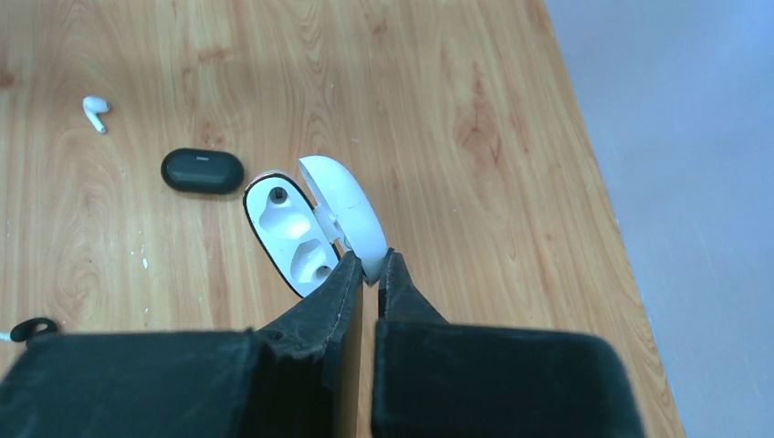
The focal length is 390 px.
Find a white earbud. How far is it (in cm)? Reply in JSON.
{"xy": [95, 105], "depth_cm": 33.6}
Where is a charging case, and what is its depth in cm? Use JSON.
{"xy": [299, 228], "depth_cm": 14.0}
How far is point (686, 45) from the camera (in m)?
0.364
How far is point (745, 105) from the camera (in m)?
0.327
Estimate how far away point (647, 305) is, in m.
0.432
